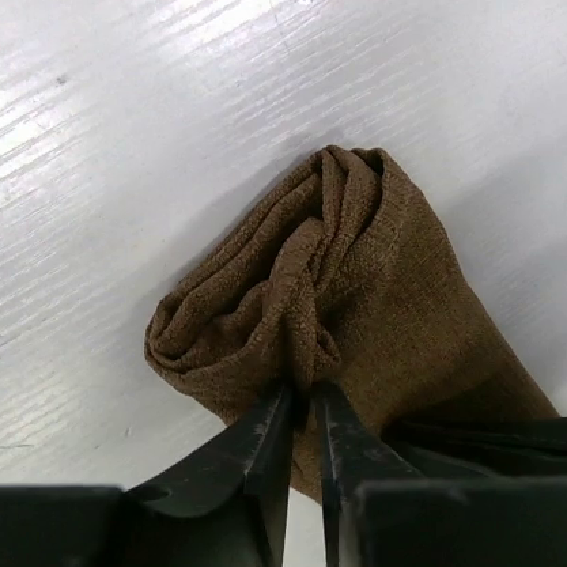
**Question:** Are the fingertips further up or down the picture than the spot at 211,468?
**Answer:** up

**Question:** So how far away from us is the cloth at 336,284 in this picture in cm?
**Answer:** ~14.3 cm

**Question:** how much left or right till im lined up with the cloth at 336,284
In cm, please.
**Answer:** right 0.9 cm

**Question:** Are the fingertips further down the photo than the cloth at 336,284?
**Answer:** yes

